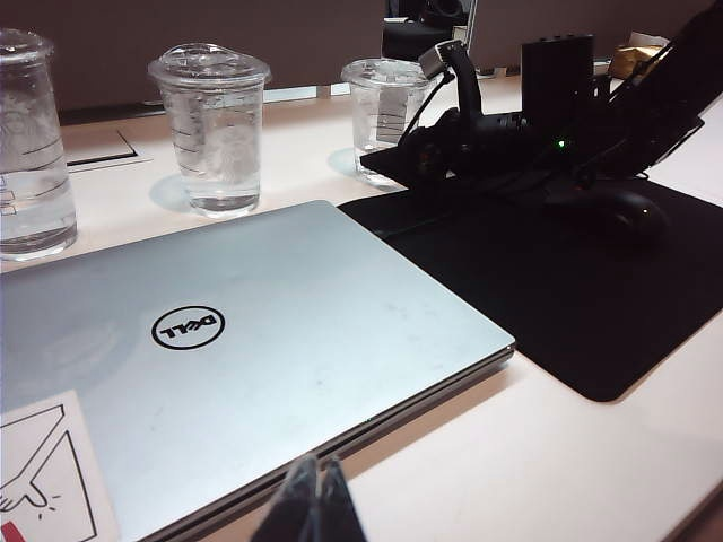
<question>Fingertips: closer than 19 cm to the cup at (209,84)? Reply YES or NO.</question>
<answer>NO</answer>
